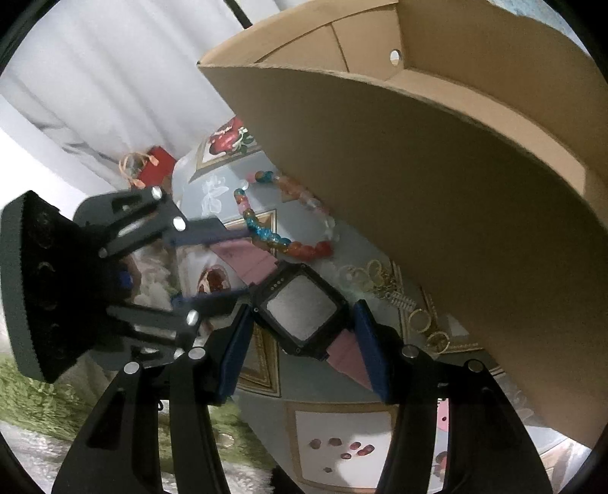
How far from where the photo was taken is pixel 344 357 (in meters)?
0.103

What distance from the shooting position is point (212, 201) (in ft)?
0.685

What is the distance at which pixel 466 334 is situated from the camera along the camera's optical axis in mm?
91

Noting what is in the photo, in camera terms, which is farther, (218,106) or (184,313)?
(218,106)

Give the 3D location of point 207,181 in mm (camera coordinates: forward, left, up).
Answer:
(227, 99, 75)

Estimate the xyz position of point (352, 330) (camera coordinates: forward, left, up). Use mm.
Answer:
(109, -26, -39)

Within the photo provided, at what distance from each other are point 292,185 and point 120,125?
1.291m

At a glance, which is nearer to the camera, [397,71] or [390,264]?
[390,264]

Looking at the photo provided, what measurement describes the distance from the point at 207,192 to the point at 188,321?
143 millimetres

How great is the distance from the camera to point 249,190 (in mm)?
191

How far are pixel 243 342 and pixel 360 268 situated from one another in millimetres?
74

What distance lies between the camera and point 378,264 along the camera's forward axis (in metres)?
0.125

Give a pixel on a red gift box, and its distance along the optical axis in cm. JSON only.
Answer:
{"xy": [156, 167], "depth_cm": 84.9}

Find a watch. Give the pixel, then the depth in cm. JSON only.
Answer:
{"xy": [304, 308], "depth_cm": 11.3}

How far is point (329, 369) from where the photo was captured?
11.3 cm

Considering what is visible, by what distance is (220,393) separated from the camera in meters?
0.063

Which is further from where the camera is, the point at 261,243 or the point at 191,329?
the point at 261,243

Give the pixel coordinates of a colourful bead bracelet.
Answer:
(281,232)

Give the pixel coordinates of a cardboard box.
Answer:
[437,190]

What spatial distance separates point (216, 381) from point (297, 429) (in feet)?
0.247

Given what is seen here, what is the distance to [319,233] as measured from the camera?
0.147m
